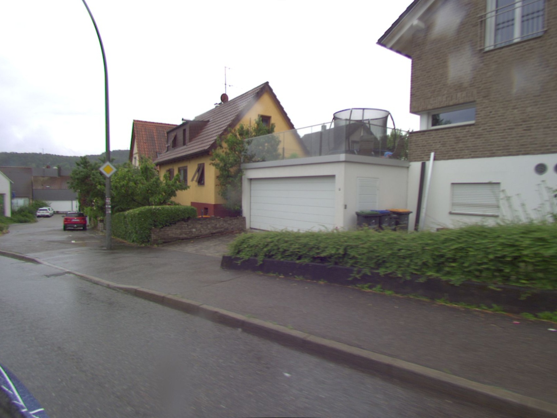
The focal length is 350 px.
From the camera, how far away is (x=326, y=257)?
6.59 m

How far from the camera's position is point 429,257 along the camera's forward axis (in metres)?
5.06

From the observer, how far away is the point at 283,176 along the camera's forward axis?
12768 millimetres

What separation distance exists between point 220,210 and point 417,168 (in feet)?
29.8

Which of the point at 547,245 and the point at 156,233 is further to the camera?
the point at 156,233

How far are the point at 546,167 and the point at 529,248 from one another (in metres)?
6.61

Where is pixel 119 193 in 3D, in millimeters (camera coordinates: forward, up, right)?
(15035, 636, -6840)

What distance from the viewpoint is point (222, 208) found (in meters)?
16.8

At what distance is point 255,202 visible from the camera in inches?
582

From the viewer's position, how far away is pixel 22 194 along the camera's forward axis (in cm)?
6206

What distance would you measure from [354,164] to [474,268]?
20.6 feet

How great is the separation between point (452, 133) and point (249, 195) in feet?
26.5

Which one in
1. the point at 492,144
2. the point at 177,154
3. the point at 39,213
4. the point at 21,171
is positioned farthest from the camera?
the point at 21,171

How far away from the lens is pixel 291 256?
23.0 ft

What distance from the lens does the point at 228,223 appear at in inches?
570

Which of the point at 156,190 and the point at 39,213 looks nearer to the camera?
the point at 156,190

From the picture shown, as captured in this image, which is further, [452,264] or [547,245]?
[452,264]

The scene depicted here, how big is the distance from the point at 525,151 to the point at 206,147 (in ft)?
41.7

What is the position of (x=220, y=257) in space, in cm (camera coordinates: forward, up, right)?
(978, -131, -164)

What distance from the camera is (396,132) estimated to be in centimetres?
1320

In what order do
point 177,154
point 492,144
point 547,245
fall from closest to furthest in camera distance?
point 547,245, point 492,144, point 177,154

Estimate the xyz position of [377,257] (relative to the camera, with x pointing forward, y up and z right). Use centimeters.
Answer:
(569, -77, 164)

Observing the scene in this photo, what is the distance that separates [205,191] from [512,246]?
14.8m
